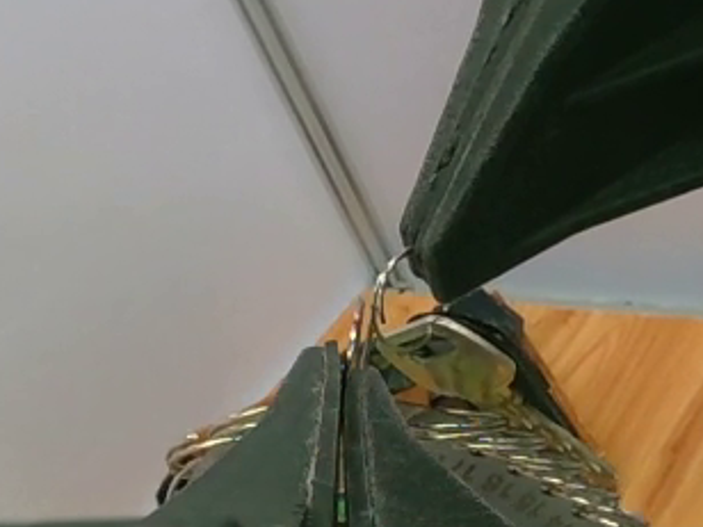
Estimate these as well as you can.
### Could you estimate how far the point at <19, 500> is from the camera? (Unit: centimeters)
About 79 cm.

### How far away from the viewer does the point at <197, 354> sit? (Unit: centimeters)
It's about 92 cm away.

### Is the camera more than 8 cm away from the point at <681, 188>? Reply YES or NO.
YES.

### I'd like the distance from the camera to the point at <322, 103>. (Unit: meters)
I'd say 0.98 m.

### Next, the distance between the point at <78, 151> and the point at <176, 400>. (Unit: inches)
Close to 10 in.

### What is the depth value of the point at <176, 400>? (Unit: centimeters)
About 90 cm.

